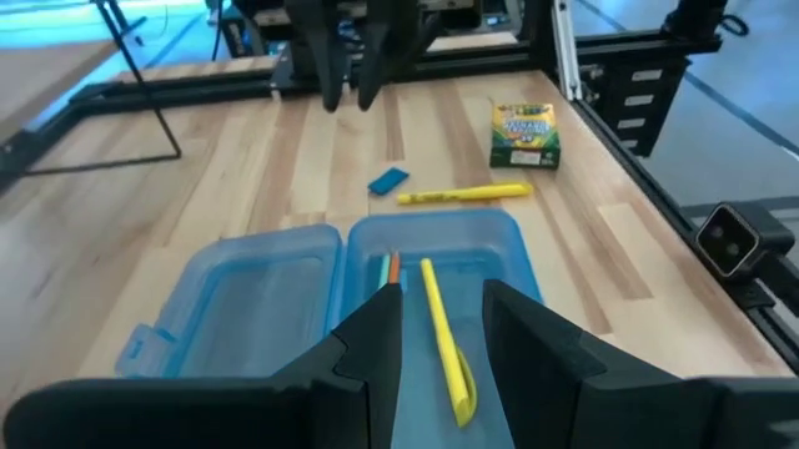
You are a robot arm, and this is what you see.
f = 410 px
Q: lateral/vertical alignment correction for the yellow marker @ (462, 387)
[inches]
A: right by 1.1 / down by 5.0
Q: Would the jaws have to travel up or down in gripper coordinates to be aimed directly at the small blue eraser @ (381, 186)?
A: down
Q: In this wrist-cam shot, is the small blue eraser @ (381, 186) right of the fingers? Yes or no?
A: no
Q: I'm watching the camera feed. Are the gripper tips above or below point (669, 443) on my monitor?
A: above
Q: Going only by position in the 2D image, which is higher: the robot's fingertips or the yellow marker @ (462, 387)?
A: the robot's fingertips
